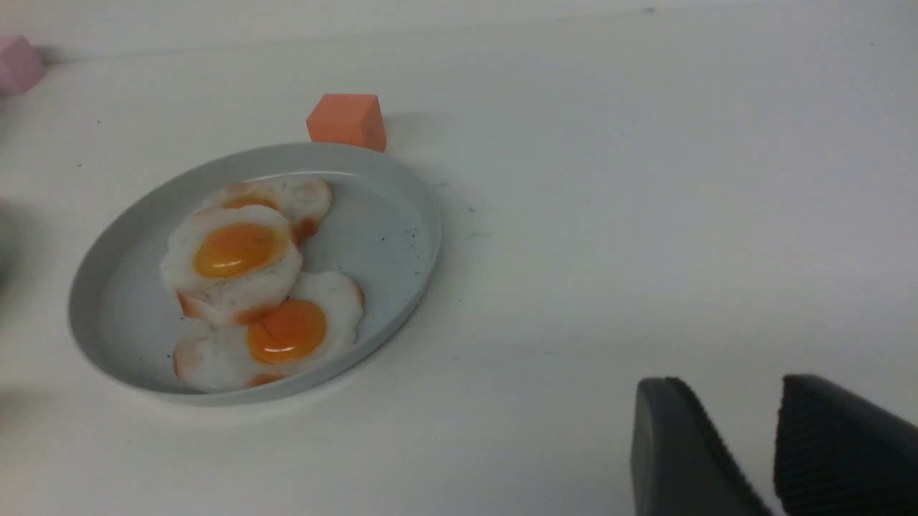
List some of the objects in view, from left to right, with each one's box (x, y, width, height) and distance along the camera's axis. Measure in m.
- pink cube: [0, 36, 45, 59], 0.527 m
- gray plate: [69, 143, 372, 262], 0.361 m
- fried egg: [161, 205, 142, 120], 0.323 m
- fried egg: [173, 272, 191, 120], 0.304 m
- fried egg: [200, 175, 132, 66], 0.373 m
- orange cube: [306, 94, 81, 58], 0.389 m

